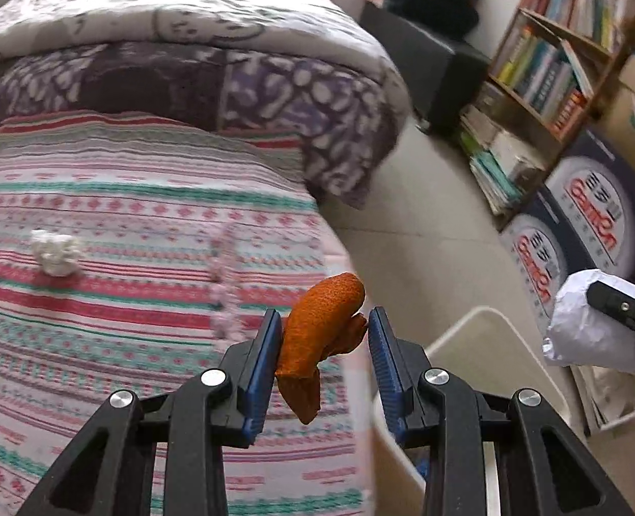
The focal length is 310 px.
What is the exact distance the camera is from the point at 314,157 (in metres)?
0.481

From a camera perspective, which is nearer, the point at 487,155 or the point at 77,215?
the point at 77,215

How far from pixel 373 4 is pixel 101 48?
6.424ft

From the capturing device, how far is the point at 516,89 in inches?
32.17

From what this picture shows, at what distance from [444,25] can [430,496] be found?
1862 mm

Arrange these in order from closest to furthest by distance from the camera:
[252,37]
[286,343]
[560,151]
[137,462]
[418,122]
[137,462]
[286,343]
[252,37]
[560,151]
[418,122]

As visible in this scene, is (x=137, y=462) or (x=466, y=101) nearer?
(x=137, y=462)

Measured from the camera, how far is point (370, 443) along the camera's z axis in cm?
23.0

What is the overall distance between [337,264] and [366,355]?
102 millimetres

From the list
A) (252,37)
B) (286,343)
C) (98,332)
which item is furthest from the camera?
(252,37)

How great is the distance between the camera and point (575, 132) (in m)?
0.571

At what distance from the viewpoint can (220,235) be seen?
0.317m

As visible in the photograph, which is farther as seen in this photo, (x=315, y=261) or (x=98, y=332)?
(x=315, y=261)

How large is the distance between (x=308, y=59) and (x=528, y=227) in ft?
2.429

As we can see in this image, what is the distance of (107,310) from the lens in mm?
240

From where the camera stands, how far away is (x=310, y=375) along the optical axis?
0.316ft

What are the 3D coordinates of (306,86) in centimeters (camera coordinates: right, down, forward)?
(-1.9, -26.8, 44.2)

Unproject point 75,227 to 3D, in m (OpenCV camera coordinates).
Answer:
(-0.270, -0.030, 0.273)

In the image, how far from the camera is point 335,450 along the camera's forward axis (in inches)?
8.65

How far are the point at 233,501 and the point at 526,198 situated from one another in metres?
0.964

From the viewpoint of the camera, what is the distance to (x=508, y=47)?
0.777 m

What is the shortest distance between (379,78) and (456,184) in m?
0.624

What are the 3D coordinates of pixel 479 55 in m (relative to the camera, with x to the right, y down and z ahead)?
(0.685, -0.848, 0.990)
